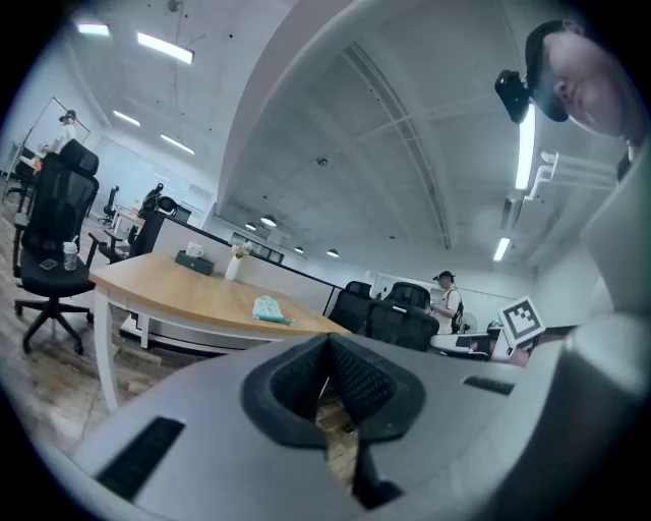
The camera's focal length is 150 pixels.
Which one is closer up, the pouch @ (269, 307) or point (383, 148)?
pouch @ (269, 307)
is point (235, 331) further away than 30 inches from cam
no
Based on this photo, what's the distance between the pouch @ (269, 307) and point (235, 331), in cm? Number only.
20.3
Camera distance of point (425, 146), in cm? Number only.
181.2
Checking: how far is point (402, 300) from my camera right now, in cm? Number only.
99.6
